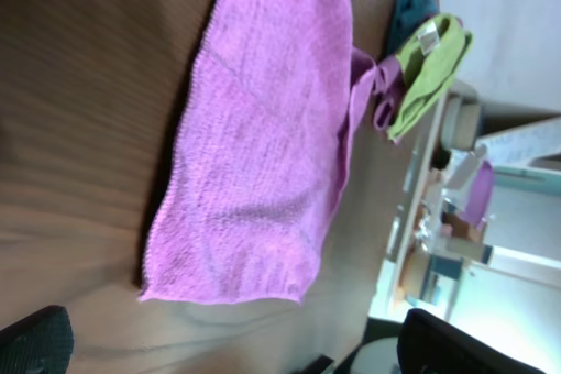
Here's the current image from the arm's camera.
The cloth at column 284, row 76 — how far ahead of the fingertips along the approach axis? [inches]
8.9in
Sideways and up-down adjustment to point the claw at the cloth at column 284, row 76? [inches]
1.7in to the right, 1.4in up
